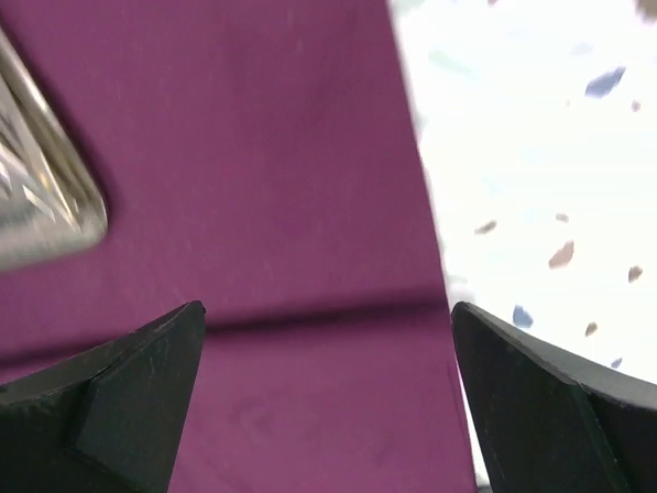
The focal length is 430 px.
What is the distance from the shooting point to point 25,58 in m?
0.240

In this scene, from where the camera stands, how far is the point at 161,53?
0.764 feet

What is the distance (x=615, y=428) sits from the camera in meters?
0.063

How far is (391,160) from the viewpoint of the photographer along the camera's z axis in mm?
250

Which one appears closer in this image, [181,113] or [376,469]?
[181,113]

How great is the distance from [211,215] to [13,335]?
0.214m

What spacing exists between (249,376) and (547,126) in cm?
27.5

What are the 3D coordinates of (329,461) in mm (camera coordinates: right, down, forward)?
(1, 199, 392)

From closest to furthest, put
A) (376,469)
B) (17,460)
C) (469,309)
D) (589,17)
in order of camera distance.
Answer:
(17,460)
(469,309)
(589,17)
(376,469)

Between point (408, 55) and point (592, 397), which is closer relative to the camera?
point (592, 397)

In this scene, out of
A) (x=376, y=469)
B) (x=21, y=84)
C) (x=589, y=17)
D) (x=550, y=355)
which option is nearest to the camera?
(x=550, y=355)

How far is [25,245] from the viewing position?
0.299 metres

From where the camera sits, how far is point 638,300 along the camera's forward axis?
0.928 feet

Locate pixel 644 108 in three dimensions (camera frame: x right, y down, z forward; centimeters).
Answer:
(16.6, -7.2, 22.6)

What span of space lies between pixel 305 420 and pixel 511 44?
0.313 metres

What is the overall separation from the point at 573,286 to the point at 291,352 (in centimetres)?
20.5

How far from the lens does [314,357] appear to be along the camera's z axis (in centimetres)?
33.1

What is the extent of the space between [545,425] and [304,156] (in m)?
0.199

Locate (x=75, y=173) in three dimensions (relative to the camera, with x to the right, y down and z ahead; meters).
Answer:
(-0.156, -0.045, 0.267)

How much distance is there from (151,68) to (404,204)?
0.161 meters

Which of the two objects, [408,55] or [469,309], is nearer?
[469,309]

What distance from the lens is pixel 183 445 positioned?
0.402 metres

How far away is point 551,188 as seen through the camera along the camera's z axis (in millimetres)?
251
